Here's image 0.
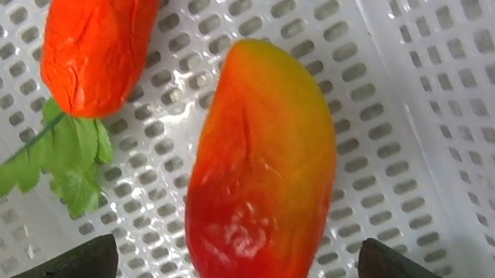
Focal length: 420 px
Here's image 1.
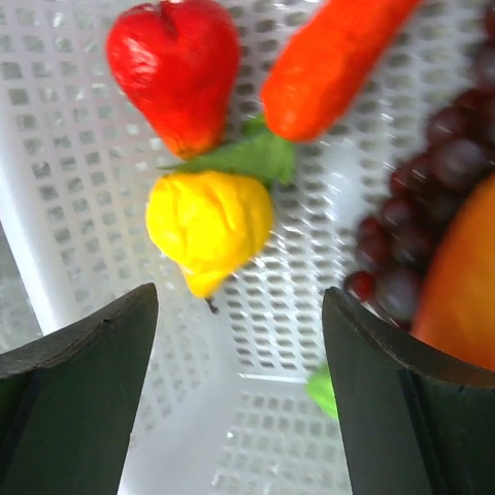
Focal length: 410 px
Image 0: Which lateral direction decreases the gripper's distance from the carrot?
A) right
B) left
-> B
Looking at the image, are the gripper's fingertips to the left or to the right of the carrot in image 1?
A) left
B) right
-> A
